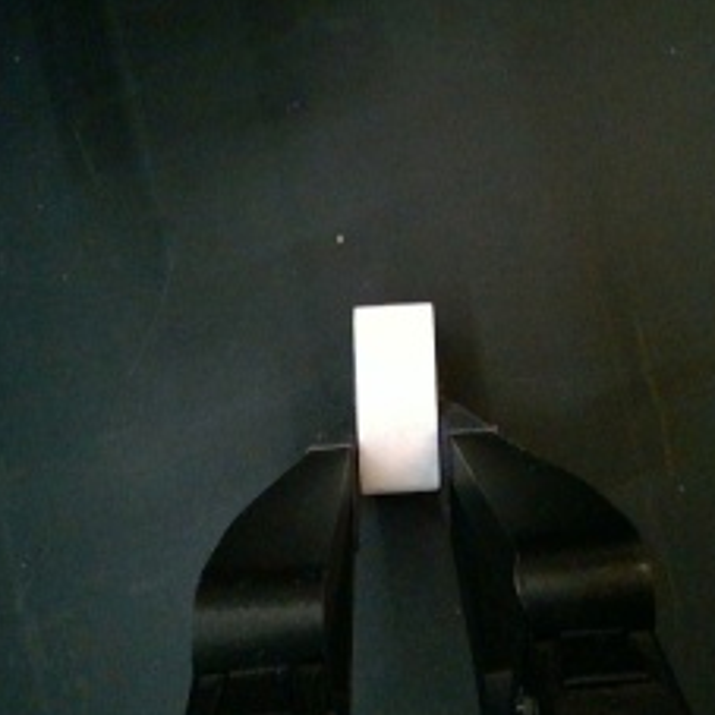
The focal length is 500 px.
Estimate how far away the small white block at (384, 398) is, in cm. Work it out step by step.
Real size ≈ 2.0 cm
Edge pixels: (356, 400), (435, 397)
Size in the image = √((435 - 356)² + (400 - 397)²) = 79 px
Distance from the camera = focal length · real size / size in the image = 500 · 2.0 / 79 = 12.7 cm
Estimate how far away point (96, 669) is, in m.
0.164
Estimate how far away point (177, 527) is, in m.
0.163
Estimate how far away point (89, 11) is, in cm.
16.3
